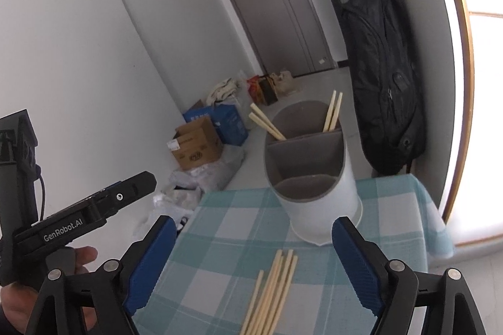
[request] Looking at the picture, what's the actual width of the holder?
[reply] around 10.7cm
